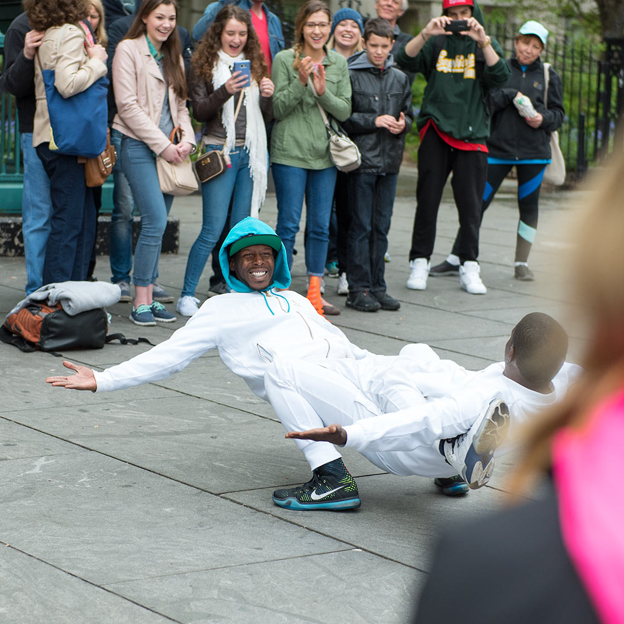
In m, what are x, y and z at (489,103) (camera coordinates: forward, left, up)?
(15.90, -1.40, 1.64)

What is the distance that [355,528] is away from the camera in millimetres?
7239

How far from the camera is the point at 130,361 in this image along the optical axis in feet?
25.4

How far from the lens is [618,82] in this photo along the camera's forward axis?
31.8m

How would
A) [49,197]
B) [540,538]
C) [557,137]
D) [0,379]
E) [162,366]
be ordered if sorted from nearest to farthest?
[540,538] → [162,366] → [0,379] → [49,197] → [557,137]

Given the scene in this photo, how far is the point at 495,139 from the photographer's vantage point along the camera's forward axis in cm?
1694

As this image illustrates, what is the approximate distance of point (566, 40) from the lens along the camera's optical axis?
34.1 metres

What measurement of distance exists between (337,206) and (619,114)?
1589 centimetres

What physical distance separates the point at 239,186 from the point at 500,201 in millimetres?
16076

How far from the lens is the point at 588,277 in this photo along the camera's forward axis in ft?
6.33

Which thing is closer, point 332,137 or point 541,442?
point 541,442

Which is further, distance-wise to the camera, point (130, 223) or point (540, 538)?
point (130, 223)

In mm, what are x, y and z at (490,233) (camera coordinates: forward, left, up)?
(23275, -2057, 908)

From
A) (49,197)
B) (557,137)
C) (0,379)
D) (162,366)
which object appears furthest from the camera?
(557,137)

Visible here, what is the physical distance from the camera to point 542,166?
1710cm

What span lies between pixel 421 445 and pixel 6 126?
39.6 feet

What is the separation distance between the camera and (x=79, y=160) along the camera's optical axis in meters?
12.6

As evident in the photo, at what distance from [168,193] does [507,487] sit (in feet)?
37.0

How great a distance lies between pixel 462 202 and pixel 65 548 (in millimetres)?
9898

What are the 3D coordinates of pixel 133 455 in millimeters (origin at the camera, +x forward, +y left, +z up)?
(8530, 751, -604)

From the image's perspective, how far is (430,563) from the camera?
200 centimetres

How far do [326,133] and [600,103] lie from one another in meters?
21.5

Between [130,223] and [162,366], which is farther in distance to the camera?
[130,223]
